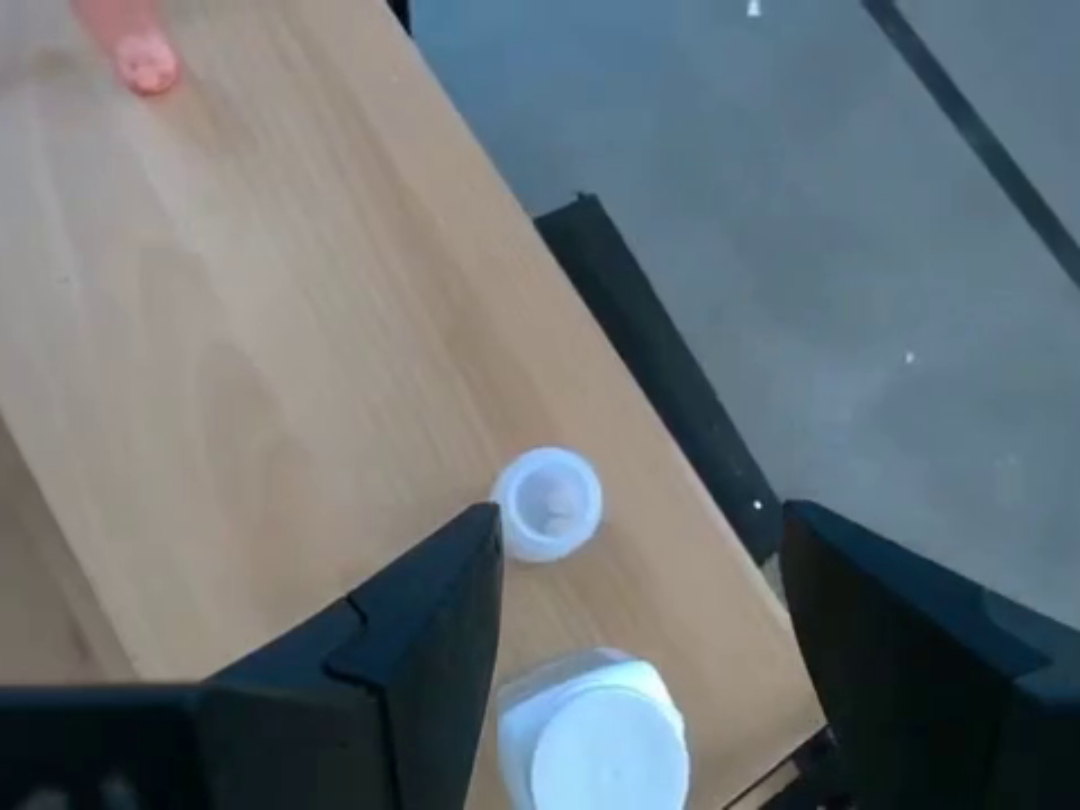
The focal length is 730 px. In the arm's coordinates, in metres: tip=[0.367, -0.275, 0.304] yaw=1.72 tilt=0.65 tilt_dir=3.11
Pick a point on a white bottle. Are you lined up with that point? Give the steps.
White bottle: pixel (592, 739)
Spot straight below the gripper: (549, 584)
Gap right in the image: about 0.003 m
Gap up in the image: about -0.040 m
Image right, in the arm's axes = (cos(yaw), sin(yaw)) = (cos(1.72), sin(1.72)) = (-0.149, 0.989)
Image up, in the arm's axes = (-sin(yaw), cos(yaw)) = (-0.989, -0.149)
Move = gap right * image right + gap up * image up = 0.003 * (-0.149, 0.989) + (-0.040) * (-0.989, -0.149) = (0.039, 0.009) m
Goal = tip + move = (0.367, -0.275) + (0.039, 0.009) = (0.406, -0.266) m
Length of the move = sqrt(0.039^2 + 0.009^2) = 0.040 m
Lined up (within 0.02 m)? 0.040 >= 0.02, so no
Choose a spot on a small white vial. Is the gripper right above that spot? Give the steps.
Small white vial: pixel (550, 500)
Spot straight below the gripper: (549, 584)
Gap right in the image: about -0.006 m
Gap up in the image: about 0.021 m
Image right, in the arm's axes = (cos(yaw), sin(yaw)) = (cos(1.72), sin(1.72)) = (-0.149, 0.989)
Image up, in the arm's axes = (-sin(yaw), cos(yaw)) = (-0.989, -0.149)
Move = gap right * image right + gap up * image up = -0.006 * (-0.149, 0.989) + 0.021 * (-0.989, -0.149) = (-0.020, -0.009) m
Goal = tip + move = (0.367, -0.275) + (-0.020, -0.009) = (0.347, -0.284) m
Length of the move = sqrt((-0.020)^2 + (-0.009)^2) = 0.022 m
Lined up (within 0.02 m)? 0.022 >= 0.02, so no
